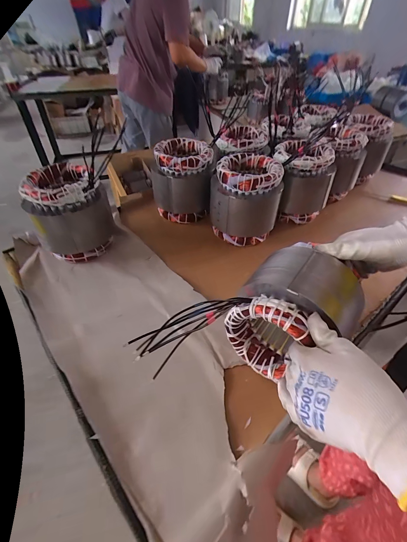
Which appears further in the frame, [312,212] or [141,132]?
[141,132]

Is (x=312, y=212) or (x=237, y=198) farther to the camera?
(x=312, y=212)

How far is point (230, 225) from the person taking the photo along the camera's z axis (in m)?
0.56

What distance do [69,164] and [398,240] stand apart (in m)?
0.58

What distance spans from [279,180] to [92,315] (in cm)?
43.6

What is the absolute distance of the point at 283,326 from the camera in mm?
288

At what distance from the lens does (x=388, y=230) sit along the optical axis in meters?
0.33

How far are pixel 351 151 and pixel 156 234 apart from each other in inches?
20.65

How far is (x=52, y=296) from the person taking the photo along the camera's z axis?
484 mm

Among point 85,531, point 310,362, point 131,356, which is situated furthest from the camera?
point 85,531

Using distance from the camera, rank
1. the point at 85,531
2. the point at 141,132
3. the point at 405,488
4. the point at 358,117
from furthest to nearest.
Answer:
1. the point at 141,132
2. the point at 85,531
3. the point at 358,117
4. the point at 405,488

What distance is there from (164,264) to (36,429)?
1071 mm

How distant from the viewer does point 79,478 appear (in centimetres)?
100.1

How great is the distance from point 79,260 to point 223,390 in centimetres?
39.0

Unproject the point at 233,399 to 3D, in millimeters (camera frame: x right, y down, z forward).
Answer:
(41, 175, 364)

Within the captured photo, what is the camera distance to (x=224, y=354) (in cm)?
40.4

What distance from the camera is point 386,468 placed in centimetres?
19.4

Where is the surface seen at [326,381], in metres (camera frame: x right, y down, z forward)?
(0.108, 0.098, 0.237)

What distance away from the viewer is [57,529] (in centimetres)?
91.7

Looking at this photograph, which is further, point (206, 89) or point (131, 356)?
point (206, 89)

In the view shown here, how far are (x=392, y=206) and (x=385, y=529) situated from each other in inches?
28.35

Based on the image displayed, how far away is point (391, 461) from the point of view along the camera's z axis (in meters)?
0.19

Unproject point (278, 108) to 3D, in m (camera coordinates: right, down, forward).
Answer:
(0.423, -0.919, 1.511)
